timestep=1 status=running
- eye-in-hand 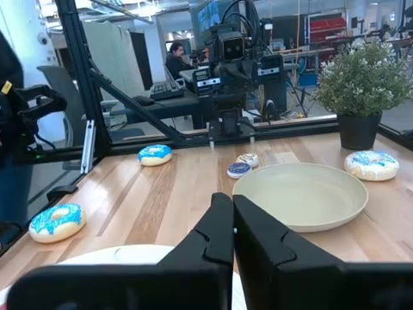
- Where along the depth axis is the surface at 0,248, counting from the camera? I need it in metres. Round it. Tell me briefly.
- I'd say 0.40 m.
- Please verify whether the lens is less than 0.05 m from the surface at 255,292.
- no
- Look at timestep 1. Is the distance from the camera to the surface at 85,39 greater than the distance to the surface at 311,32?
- no
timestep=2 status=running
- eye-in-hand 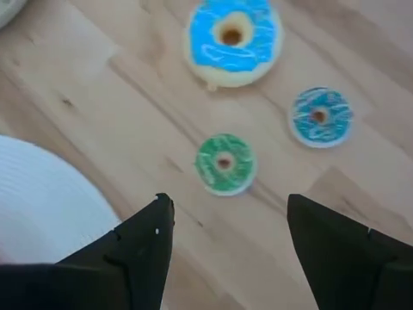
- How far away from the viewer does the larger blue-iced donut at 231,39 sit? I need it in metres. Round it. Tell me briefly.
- 0.24 m.
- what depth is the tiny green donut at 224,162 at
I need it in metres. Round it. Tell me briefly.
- I'd estimate 0.22 m.
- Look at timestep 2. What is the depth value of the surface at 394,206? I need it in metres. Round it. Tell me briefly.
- 0.21 m from the camera.
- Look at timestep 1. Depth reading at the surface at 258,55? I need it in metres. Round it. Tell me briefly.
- Roughly 0.58 m.
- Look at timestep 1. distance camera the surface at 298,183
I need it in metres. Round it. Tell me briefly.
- Somewhere near 0.49 m.
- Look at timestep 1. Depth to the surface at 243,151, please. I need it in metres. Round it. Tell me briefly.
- That's 0.69 m.
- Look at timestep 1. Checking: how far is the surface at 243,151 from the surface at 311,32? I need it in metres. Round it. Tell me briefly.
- About 3.69 m.
